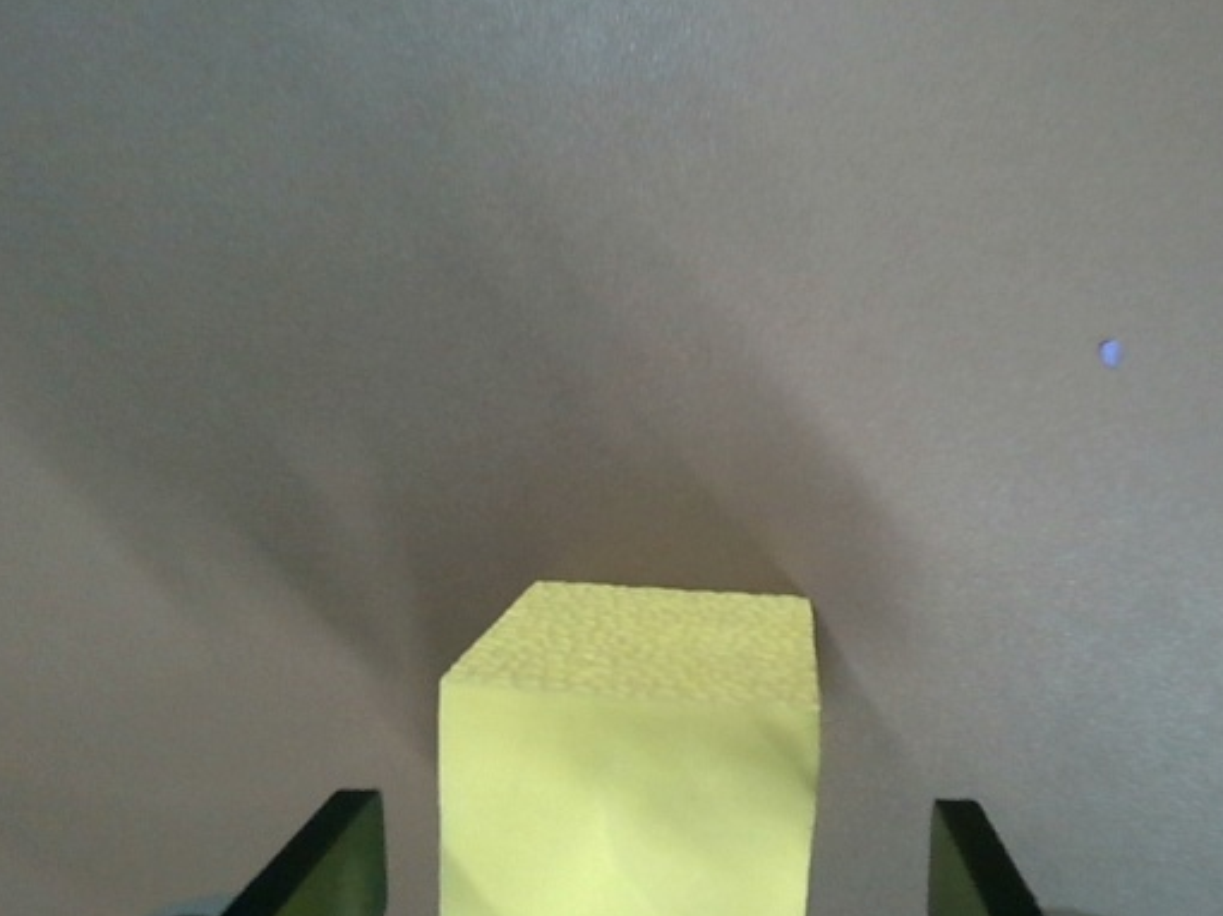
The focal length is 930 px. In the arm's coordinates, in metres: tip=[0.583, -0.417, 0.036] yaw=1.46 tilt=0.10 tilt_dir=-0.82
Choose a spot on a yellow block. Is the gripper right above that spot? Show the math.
Yellow block: pixel (631, 833)
Spot straight below the gripper: (659, 845)
Gap right in the image ≈ -0.001 m
Gap up in the image ≈ 0.013 m
Image right, in the arm's axes = (cos(yaw), sin(yaw)) = (cos(1.46), sin(1.46)) = (0.111, 0.994)
Image up, in the arm's axes = (-sin(yaw), cos(yaw)) = (-0.994, 0.111)
Move = gap right · image right + gap up · image up = -0.001 · (0.111, 0.994) + 0.013 · (-0.994, 0.111) = (-0.013, 0.000) m
Goal = tip + move = (0.583, -0.417) + (-0.013, 0.000) = (0.570, -0.417) m
Length of the move = √((-0.013)² + 0.000²) = 0.013 m
Lined up (within 0.02 m)? 0.013 < 0.02, so yes
